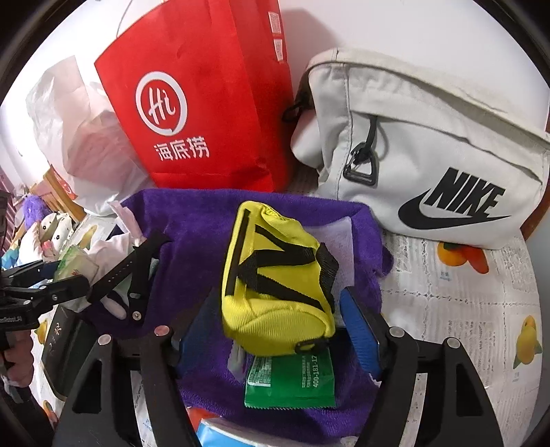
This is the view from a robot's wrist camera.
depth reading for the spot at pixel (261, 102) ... 6.9 inches
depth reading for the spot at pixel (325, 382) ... 4.1 inches
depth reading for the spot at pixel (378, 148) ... 6.2 inches
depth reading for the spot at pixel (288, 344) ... 3.9 inches
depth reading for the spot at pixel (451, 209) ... 5.9 inches
